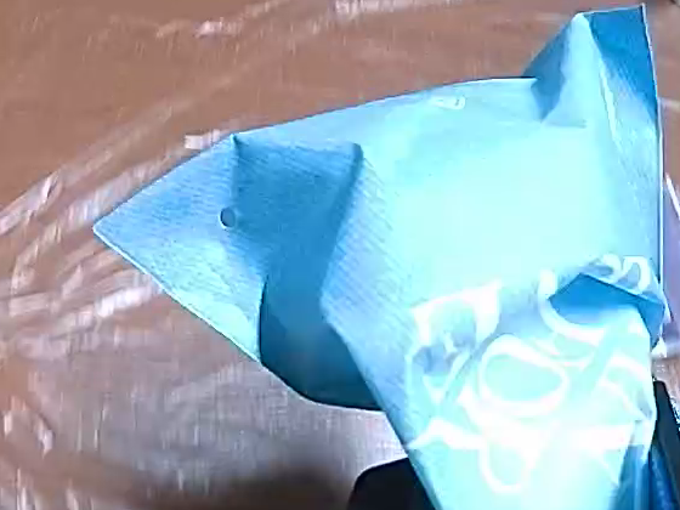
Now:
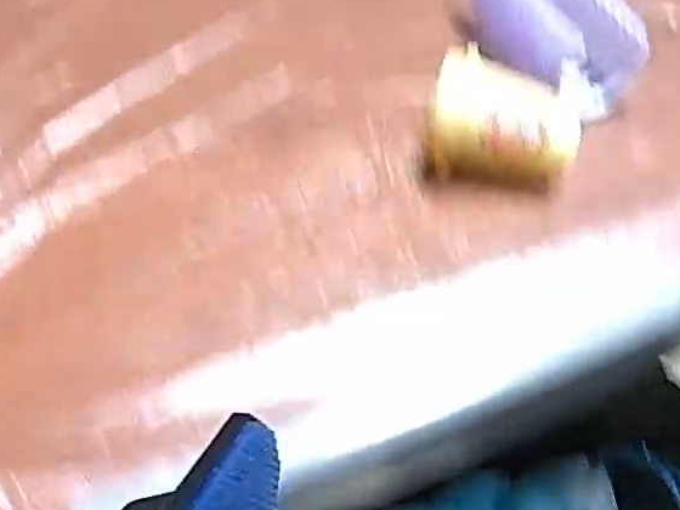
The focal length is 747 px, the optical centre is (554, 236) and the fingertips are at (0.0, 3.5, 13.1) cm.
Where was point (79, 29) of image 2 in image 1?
[242, 89]
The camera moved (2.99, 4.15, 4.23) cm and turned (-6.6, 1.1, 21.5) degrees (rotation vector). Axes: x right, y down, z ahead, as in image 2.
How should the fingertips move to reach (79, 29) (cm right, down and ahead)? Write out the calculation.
Match in image 1: (242, 89)
Lens distortion: too large to triangulate
Depth by eye: about 24.6 cm
Right of the camera: about -18.9 cm
Down from the camera: about -8.3 cm
From the fingertips = (right, down, depth) - fingertips = (-18.9, -8.3, 24.6) - (0.0, 3.5, 13.1) = (-18.9, -11.8, 11.5) cm
Is that point where the fingertips would close? no
